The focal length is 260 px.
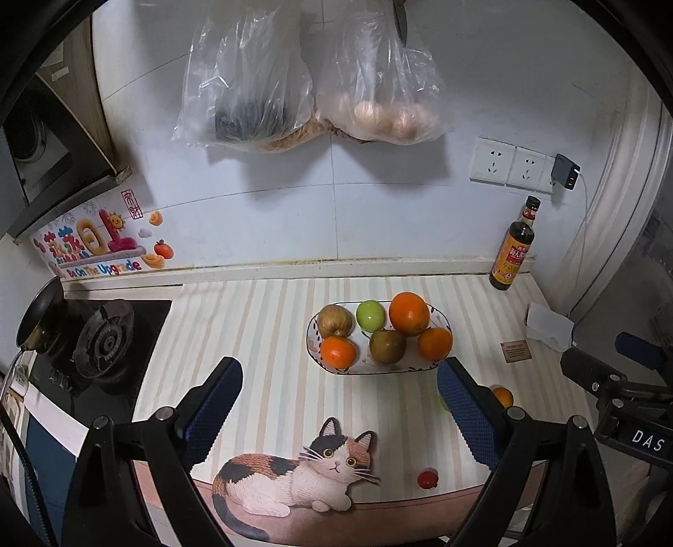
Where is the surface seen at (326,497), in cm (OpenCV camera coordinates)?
(-1.8, 31.9, 29.5)

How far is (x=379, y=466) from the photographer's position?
0.33 metres

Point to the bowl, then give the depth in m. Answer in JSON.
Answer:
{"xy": [313, 336], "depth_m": 0.474}

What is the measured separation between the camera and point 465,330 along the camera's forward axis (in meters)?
0.49

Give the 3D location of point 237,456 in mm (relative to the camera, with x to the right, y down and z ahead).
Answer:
(-167, 283, 337)

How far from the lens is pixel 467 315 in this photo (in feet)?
1.68

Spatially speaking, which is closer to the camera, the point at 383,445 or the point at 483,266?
the point at 383,445

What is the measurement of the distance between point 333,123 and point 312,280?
366 millimetres

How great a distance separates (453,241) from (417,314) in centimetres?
22.0

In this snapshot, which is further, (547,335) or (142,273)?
(142,273)

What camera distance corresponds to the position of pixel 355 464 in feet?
1.09

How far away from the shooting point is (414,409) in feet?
1.28

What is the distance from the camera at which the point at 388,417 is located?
383 millimetres

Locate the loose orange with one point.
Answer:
(502, 396)

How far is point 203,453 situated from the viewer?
2.68 inches

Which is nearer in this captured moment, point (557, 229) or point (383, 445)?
point (383, 445)

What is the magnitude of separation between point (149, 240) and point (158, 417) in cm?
63.9

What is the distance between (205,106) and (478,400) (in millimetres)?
355

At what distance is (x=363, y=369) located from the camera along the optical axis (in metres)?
0.43
